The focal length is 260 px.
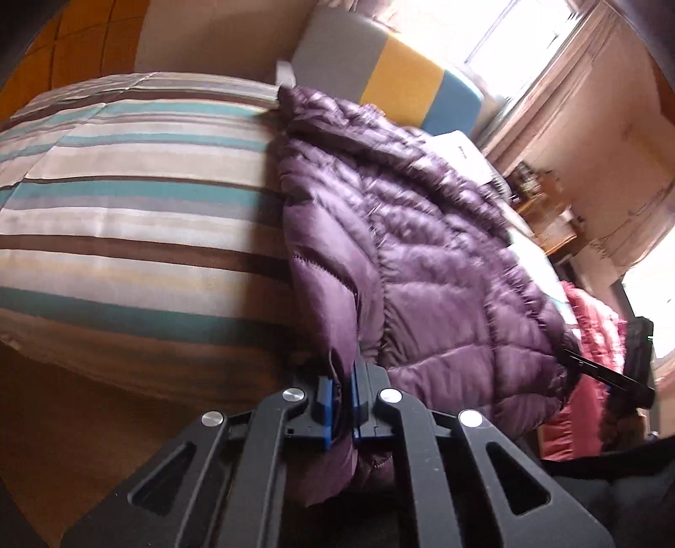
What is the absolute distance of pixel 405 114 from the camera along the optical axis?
42.52 inches

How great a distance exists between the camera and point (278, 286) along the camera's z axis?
0.167 metres

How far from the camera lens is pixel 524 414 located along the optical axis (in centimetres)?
17.0

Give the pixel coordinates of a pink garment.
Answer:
(591,329)

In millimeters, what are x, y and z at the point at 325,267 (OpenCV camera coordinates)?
(-6, -7, 123)

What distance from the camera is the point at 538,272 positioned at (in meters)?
0.470

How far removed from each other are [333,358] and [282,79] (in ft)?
2.611

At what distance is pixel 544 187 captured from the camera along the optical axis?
1.658 meters

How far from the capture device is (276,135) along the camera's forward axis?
286 millimetres

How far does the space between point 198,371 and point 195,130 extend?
26.6 centimetres

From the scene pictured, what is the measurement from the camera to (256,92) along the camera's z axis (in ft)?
1.186

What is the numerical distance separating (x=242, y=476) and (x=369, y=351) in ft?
0.354

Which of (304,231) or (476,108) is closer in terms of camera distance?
(304,231)

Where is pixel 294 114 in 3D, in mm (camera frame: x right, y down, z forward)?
(-51, -206, 267)

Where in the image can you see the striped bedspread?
[127,202]

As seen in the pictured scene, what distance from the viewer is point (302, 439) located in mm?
66

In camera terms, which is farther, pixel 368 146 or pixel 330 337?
pixel 368 146

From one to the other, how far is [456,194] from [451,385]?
0.862 ft
